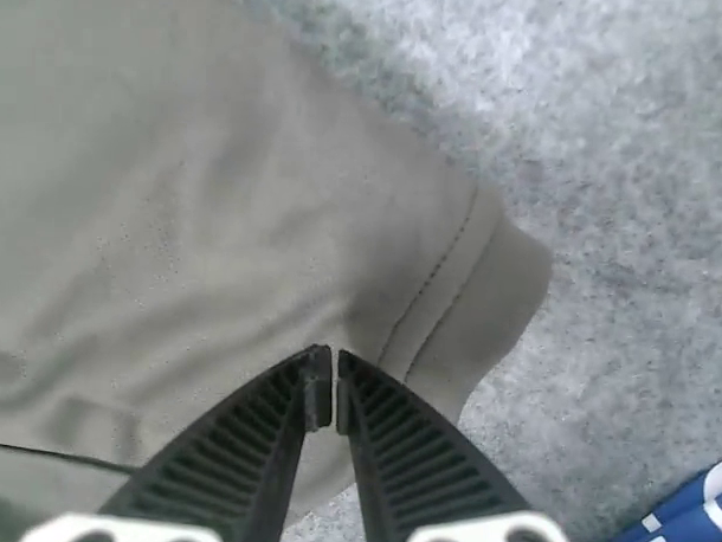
Seen from the camera, the stitched sleeve cuff at pixel (476, 298) lies at a depth of 14.3 cm.
Pixel (696, 411) is at a depth of 16.7 cm.
Pixel (672, 191) is at a depth of 14.1 cm.
In camera coordinates, pixel (356, 15) has a depth of 12.6 cm.
The estimated distance from pixel (21, 373) to pixel (672, 191) is 18.5 cm.
